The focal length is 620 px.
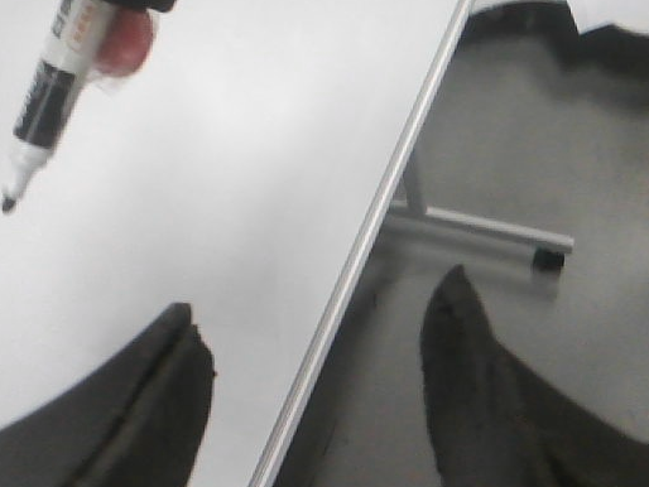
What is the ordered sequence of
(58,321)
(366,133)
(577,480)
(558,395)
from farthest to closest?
(366,133), (58,321), (558,395), (577,480)

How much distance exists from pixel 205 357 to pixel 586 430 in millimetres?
67

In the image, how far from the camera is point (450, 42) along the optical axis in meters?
0.636

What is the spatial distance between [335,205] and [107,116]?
0.189 metres

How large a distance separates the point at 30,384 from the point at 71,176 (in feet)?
0.381

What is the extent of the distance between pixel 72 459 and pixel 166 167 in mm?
333

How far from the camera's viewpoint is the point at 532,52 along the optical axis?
167.5 cm

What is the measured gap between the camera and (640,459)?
0.074 meters

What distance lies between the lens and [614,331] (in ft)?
3.946

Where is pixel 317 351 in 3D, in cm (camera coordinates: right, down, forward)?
(-0.5, 7.6, 44.5)

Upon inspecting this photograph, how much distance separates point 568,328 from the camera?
1.223m

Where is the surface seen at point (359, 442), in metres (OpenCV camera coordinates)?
(0.062, 0.357, 1.146)

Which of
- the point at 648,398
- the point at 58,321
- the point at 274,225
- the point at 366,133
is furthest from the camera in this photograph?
the point at 648,398

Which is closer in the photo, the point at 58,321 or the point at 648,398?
the point at 58,321

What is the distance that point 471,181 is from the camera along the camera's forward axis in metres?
1.476

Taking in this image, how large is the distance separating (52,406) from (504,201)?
141.6cm

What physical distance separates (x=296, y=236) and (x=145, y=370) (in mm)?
360

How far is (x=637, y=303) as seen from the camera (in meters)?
1.225

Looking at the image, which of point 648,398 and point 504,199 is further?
point 504,199

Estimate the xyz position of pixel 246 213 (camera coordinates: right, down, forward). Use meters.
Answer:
(-0.053, -0.020, 0.422)

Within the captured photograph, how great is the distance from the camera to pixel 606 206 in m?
1.359

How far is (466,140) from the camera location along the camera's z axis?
61.07 inches

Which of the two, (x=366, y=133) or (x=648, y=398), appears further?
(x=648, y=398)
